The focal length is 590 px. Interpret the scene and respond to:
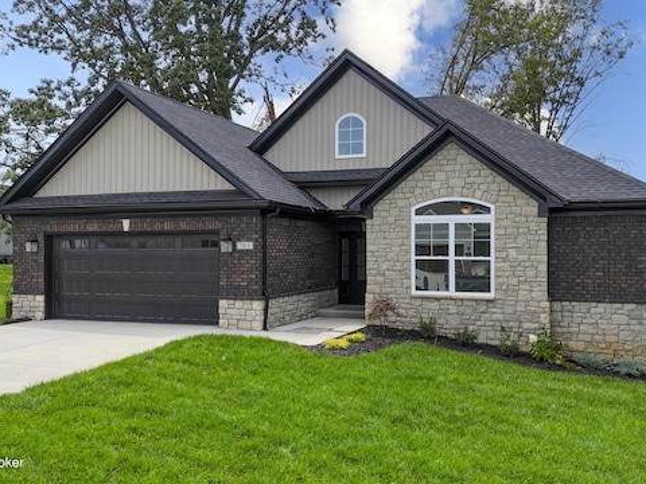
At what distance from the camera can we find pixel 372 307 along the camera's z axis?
12.6m

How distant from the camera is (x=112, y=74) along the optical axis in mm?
26442

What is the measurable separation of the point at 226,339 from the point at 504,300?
17.9ft

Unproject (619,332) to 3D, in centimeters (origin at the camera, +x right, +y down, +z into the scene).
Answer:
(577, 177, 1133)

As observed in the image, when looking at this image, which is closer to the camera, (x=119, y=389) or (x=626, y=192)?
(x=119, y=389)

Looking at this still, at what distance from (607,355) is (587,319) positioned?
77 centimetres

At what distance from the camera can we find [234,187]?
1300cm

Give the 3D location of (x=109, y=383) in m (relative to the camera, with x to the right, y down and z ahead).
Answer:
(-2.71, 1.81, 7.46)

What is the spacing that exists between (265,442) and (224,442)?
416 millimetres

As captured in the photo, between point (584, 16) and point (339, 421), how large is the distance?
29.2 m

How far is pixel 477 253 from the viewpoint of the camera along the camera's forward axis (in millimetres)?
11838

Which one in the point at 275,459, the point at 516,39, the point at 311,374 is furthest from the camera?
the point at 516,39

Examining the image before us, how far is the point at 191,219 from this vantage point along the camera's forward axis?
1318 centimetres

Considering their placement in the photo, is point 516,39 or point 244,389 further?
point 516,39

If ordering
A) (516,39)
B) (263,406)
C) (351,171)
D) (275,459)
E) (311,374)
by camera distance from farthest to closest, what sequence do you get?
(516,39), (351,171), (311,374), (263,406), (275,459)

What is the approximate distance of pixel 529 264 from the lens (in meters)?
11.4

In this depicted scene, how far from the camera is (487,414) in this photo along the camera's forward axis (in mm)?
7095

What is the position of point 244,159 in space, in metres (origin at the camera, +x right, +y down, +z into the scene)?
(-2.02, -2.13, 15.05)

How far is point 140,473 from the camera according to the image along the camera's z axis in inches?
203

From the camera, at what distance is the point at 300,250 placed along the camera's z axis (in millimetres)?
14285

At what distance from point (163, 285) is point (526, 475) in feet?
32.7

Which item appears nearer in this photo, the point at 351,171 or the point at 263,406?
the point at 263,406

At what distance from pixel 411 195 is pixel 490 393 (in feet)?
17.5
